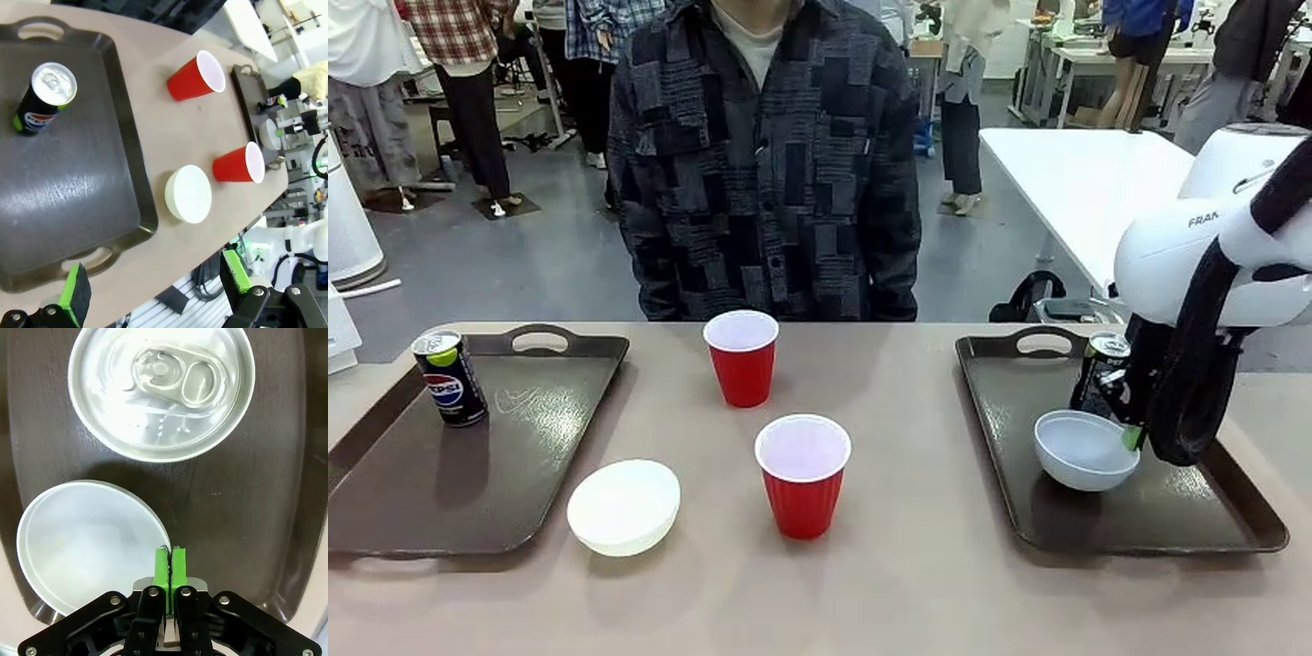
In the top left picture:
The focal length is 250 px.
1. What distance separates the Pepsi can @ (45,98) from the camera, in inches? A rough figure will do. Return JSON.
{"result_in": 9}
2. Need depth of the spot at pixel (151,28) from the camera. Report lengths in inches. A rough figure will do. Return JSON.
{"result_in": 22}
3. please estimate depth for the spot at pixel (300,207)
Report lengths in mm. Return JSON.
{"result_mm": 2286}
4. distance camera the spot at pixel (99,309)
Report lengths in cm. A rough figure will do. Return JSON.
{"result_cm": 34}
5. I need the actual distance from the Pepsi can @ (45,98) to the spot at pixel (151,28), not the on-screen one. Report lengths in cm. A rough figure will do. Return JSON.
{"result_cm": 44}
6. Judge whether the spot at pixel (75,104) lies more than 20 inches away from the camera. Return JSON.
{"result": false}
